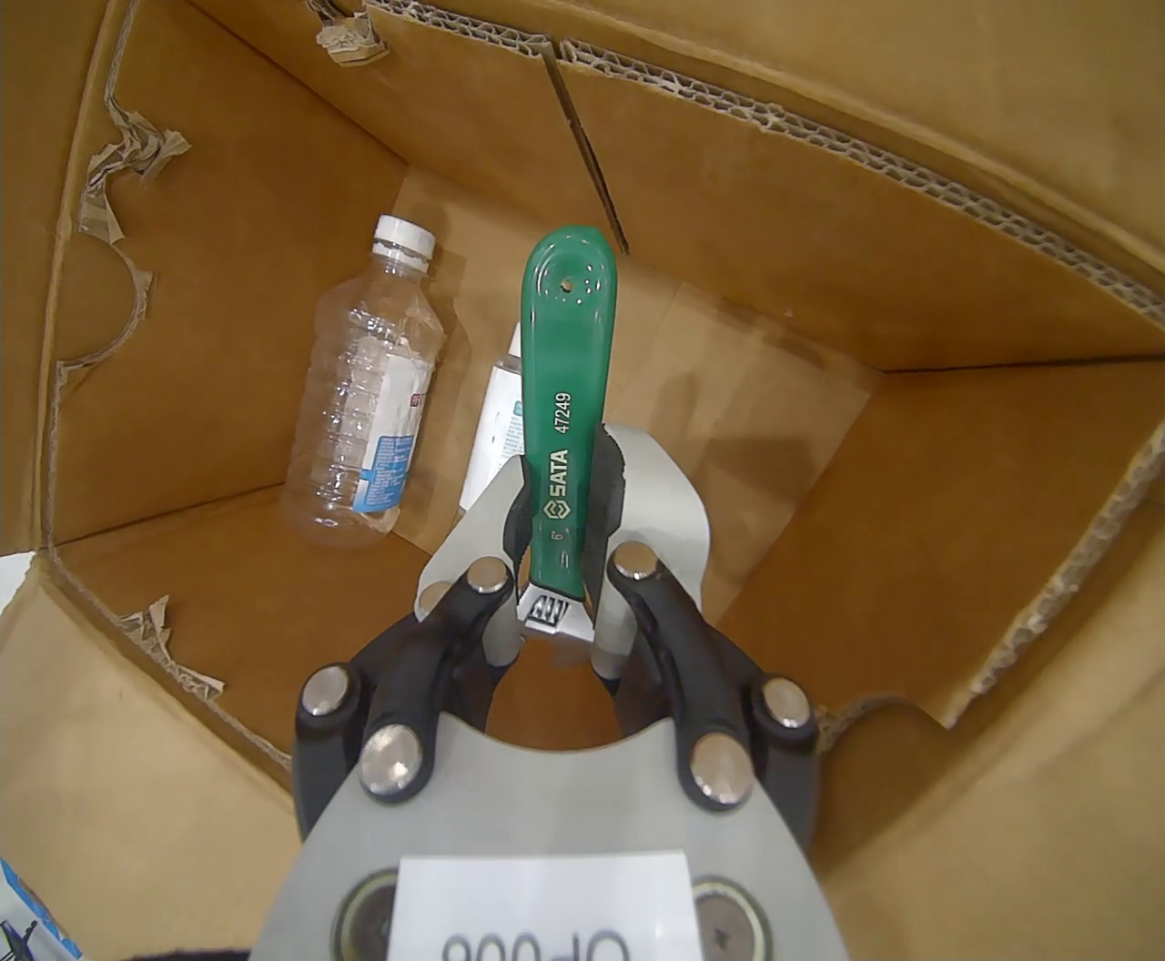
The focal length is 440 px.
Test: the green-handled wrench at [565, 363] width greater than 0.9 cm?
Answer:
Yes
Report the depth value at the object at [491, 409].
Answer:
23.3 cm
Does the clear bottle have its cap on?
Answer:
Yes, a white cap.
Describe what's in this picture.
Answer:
A two-fingered gripper is holding a green-handled SATA wrench over an open cardboard box that has a clear plastic bottle and a white container inside.
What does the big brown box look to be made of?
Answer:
It looks like corrugated cardboard.
